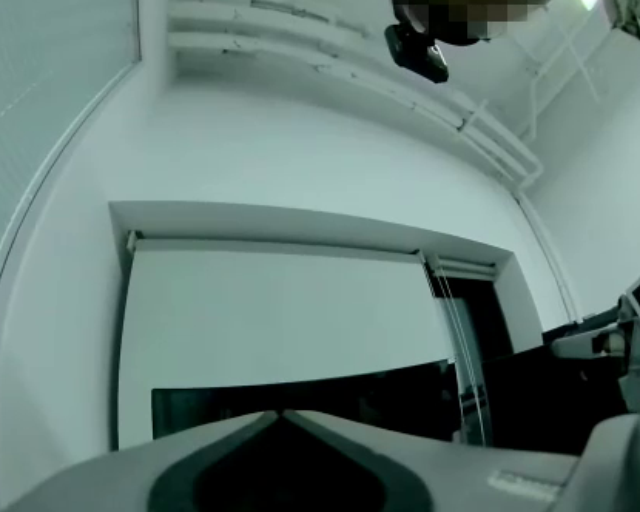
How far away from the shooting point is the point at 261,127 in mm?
1044

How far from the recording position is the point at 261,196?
0.78 metres

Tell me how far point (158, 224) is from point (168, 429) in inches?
26.67

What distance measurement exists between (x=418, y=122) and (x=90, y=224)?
2.28m

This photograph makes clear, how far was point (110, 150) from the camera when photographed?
1.758 ft

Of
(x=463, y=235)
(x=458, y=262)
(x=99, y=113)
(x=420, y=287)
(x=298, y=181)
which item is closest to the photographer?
(x=99, y=113)

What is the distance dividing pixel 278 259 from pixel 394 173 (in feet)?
2.64

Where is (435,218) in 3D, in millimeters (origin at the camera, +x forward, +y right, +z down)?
(1154, 572, -196)

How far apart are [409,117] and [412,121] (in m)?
0.04

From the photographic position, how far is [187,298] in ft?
2.08

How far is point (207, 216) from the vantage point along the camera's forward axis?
726 millimetres

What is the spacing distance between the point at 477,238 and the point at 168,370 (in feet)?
5.13

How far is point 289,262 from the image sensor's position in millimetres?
852

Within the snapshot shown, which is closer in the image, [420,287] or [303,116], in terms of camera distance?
[420,287]

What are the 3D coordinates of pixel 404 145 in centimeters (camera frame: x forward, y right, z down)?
(155.9, 58.2, -74.8)

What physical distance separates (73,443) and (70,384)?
14.2 cm

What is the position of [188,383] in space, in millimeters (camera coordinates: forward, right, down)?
(507, -353, 345)

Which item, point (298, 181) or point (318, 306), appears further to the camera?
point (298, 181)

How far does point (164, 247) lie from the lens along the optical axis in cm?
69.3

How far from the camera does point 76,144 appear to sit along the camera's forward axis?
1.189 feet

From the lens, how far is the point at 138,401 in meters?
0.42

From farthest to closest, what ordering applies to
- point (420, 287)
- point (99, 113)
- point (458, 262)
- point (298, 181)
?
point (458, 262) → point (420, 287) → point (298, 181) → point (99, 113)
